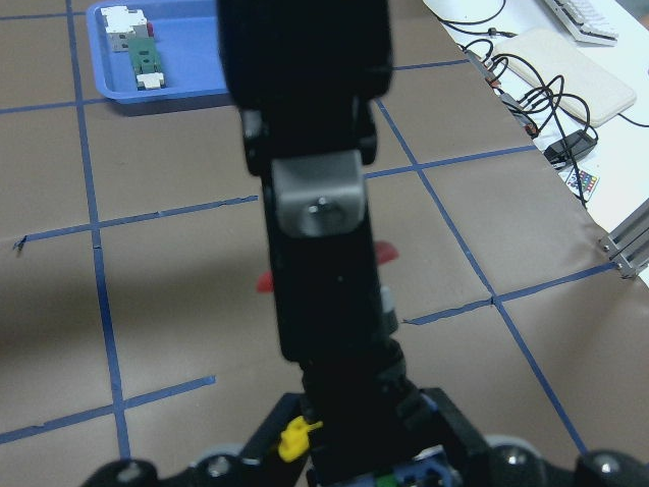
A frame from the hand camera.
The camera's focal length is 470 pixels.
Between the spot at [18, 393] and the spot at [105, 31], the more distant from the lens is the spot at [105, 31].
The spot at [410, 331] appears at a camera distance of 59.1 cm.
Of the spot at [176, 252] and the spot at [9, 450], the one nearer the lens is the spot at [9, 450].
